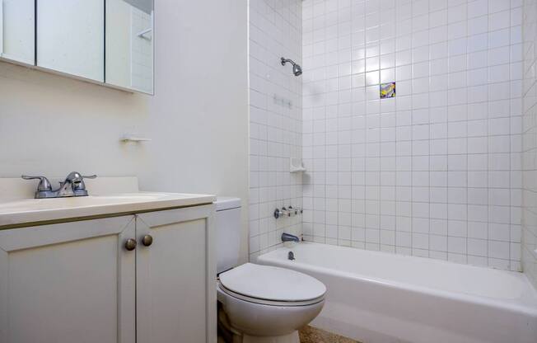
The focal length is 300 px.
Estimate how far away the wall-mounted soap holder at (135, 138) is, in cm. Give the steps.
Edges: (119, 139), (150, 138)
Real size ≈ 13.2 cm
Apparent size = √((150 - 119)² + (139 - 138)²) = 31 px
Depth = focal length · real size / apparent size = 300 · 13.2 / 31 = 127.7 cm
